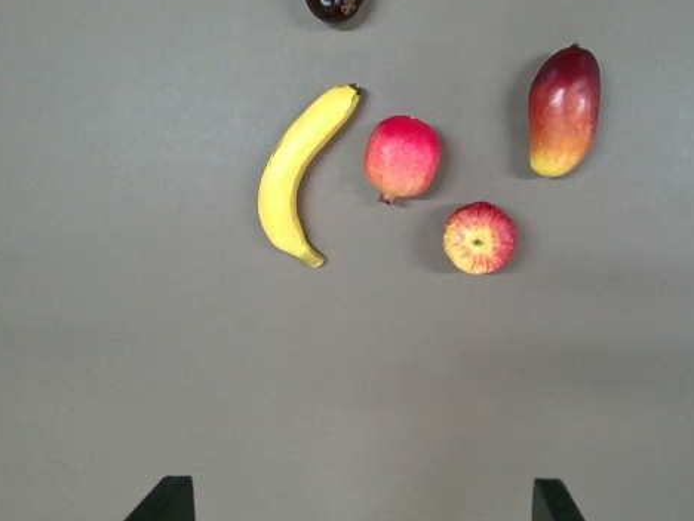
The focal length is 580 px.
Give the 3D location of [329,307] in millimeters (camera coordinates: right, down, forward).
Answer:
(-18, 54, 648)

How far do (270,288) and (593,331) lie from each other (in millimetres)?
361

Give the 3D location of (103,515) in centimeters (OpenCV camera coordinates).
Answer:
(-30.5, 32.0, 72.9)

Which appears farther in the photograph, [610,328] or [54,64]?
[54,64]

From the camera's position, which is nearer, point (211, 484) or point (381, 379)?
point (381, 379)

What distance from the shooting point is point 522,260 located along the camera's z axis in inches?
23.90

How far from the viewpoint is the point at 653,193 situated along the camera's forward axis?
1.890 ft

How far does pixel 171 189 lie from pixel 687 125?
55.1cm

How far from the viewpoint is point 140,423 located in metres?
0.703

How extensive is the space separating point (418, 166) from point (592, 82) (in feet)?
0.589

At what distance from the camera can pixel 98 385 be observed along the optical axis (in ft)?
2.310

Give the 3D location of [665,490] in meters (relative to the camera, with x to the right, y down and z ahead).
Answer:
(0.364, 0.264, 0.613)

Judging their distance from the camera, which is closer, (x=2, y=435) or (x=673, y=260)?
(x=673, y=260)

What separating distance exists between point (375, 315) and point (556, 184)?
0.240 metres

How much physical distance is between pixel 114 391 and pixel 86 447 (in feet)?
0.281

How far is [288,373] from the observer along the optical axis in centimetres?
66.6

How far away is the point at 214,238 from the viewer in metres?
0.658

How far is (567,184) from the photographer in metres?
0.589

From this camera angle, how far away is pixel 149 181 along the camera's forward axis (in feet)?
2.166

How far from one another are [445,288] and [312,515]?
32.2 cm

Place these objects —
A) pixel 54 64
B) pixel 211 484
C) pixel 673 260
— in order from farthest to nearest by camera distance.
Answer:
pixel 211 484, pixel 54 64, pixel 673 260

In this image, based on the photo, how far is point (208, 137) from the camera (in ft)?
2.110

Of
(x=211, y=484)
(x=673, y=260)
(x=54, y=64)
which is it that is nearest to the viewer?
(x=673, y=260)
